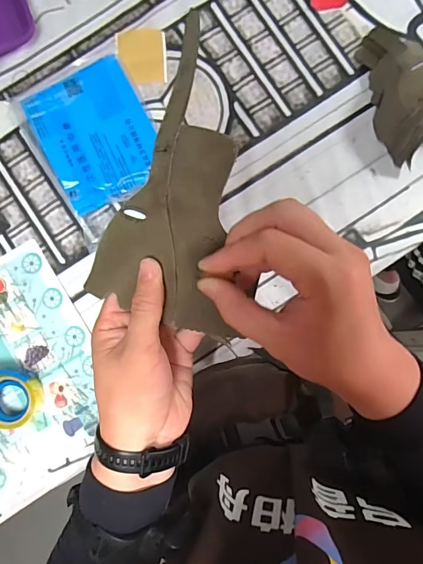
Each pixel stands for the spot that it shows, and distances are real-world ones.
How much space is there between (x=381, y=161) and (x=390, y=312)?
849 mm

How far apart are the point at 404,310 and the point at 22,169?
130.5 cm

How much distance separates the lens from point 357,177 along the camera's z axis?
2.807 feet

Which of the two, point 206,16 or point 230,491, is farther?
point 206,16

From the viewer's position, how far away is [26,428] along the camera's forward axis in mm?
746

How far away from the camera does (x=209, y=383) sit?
52.6 cm

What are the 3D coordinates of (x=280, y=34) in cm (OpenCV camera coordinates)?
(13.3, -48.6, 89.0)

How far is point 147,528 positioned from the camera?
0.307 m

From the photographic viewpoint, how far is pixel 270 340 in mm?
263

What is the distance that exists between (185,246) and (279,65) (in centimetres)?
72.1

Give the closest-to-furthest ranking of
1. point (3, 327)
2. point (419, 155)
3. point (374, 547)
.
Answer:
point (374, 547)
point (3, 327)
point (419, 155)

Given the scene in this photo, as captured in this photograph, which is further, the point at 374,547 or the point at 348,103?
the point at 348,103

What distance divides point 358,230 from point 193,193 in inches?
24.04

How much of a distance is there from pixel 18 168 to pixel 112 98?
0.759ft

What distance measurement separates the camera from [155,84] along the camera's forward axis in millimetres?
856

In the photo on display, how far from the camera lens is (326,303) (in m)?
0.238

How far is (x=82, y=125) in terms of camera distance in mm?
825

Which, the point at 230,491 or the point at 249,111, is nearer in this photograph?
the point at 230,491

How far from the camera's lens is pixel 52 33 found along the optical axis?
87.9cm

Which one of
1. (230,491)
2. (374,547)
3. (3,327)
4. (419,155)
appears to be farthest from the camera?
(419,155)

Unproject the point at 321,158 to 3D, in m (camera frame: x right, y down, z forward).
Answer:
(0.211, -0.236, 0.853)

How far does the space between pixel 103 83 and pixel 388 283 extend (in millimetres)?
1089

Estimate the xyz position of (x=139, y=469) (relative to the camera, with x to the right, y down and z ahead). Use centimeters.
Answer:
(-4.9, 12.9, 26.8)
